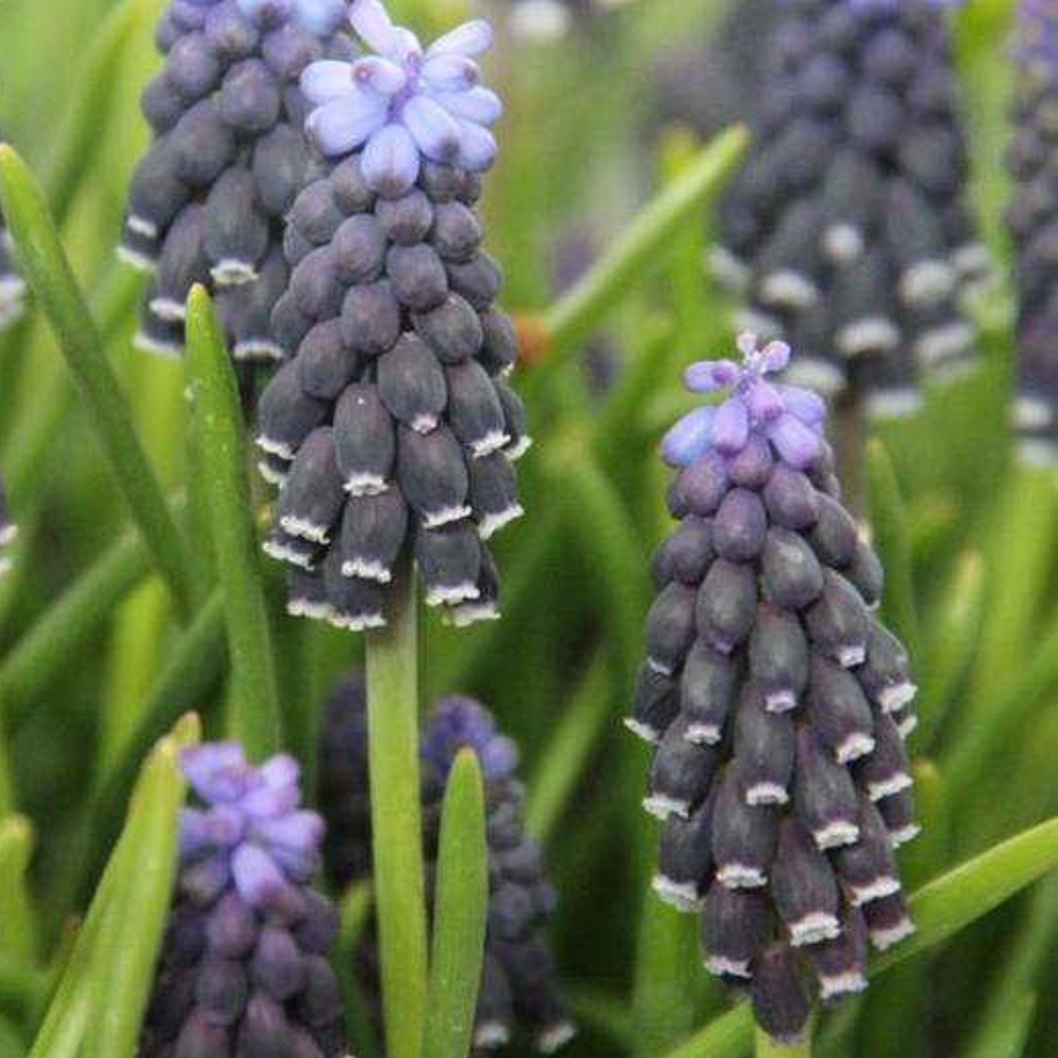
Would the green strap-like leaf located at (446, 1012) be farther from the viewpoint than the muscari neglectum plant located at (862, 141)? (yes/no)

no

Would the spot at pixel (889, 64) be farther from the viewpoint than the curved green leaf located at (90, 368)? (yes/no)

yes

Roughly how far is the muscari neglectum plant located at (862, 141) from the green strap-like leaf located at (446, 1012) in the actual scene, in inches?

3.3 in

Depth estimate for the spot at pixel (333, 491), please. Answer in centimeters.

19.8 cm

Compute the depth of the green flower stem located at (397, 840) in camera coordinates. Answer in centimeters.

20.9 cm

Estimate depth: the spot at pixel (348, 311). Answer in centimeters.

19.6 cm

